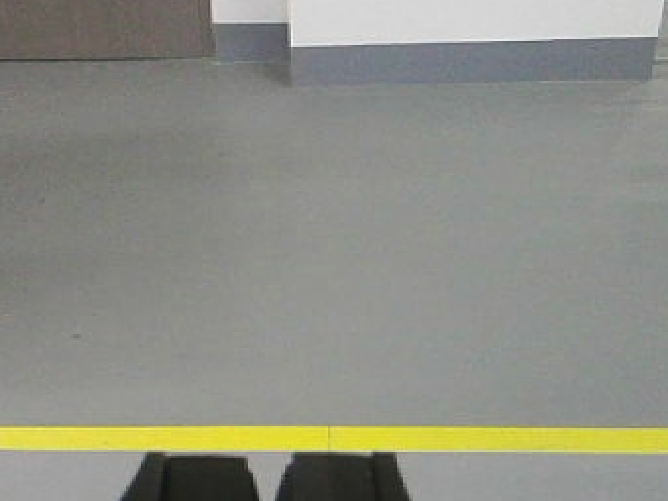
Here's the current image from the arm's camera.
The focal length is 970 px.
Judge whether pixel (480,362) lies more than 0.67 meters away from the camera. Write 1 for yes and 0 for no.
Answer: 1
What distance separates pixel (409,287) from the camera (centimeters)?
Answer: 177.3 centimeters
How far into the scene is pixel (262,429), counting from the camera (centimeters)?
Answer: 144.2 centimeters
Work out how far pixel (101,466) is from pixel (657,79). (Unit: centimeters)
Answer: 186.2 centimeters
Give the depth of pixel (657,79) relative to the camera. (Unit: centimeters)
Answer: 261.1 centimeters
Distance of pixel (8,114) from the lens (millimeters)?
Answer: 2541 millimeters
